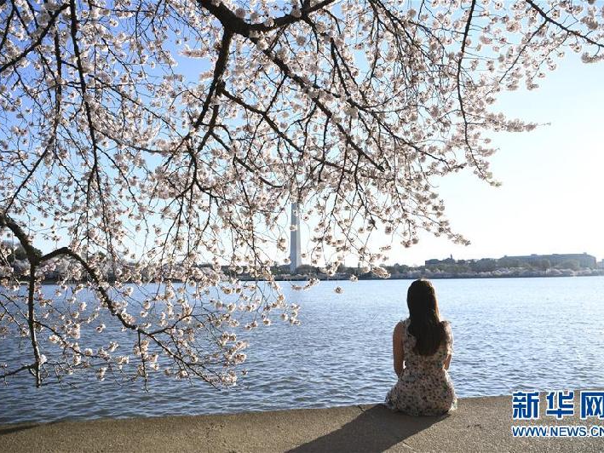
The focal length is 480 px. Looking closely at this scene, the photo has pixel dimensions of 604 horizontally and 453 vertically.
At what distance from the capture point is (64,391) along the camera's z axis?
9.60 meters

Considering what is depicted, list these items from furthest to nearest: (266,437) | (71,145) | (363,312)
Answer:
(363,312)
(71,145)
(266,437)

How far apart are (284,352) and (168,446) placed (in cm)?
1065

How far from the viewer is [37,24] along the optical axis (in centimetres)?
540

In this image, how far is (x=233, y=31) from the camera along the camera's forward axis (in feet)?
15.3

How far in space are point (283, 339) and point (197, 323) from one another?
38.4ft

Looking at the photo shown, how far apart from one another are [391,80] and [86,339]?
14359 mm

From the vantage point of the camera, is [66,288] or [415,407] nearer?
[415,407]

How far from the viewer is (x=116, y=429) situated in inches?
170

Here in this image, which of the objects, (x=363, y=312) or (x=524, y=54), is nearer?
(x=524, y=54)

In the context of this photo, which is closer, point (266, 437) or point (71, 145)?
point (266, 437)

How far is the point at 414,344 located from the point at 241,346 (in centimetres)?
243

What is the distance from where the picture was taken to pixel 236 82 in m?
5.69

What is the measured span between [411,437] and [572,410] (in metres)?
1.72

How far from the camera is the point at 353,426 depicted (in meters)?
4.27

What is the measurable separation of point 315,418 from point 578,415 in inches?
94.8

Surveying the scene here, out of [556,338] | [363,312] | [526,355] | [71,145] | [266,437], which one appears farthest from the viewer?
[363,312]

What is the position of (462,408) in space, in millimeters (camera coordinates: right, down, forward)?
(1579, 1795, 4756)

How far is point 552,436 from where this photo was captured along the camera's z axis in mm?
4086

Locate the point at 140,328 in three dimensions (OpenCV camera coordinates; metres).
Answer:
(-1.99, 1.25, 5.83)

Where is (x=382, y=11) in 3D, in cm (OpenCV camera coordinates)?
(92, -246, 549)

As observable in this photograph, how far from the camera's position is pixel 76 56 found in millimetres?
5235

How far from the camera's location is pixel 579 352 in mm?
15637
